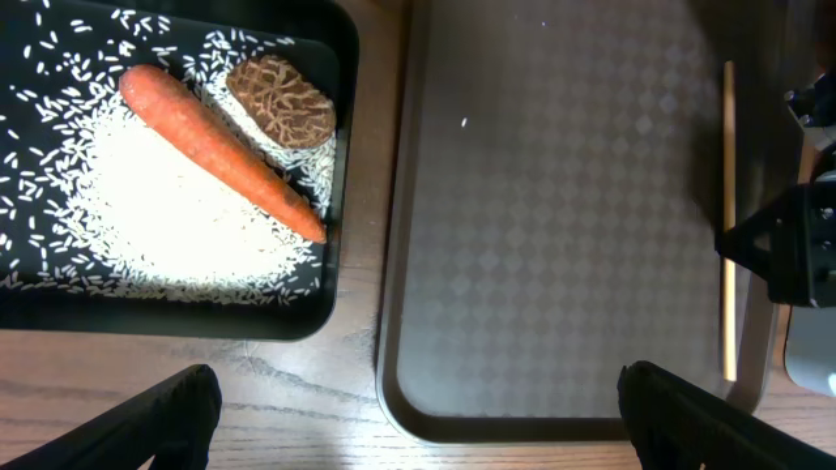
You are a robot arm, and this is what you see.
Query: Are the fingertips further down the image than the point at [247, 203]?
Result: yes
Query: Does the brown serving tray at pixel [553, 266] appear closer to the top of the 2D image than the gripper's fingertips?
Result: yes
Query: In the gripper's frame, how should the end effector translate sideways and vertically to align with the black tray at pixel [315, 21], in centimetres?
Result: left by 6.2, up by 7.6
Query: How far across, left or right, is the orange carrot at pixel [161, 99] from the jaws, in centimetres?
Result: left by 13.6
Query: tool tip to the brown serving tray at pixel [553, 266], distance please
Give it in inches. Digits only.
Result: 8.8
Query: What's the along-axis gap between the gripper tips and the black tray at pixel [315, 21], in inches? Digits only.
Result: 8.1
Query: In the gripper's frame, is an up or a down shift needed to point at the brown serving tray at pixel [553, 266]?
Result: down
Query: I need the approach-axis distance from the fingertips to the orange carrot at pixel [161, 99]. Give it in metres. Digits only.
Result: 0.158
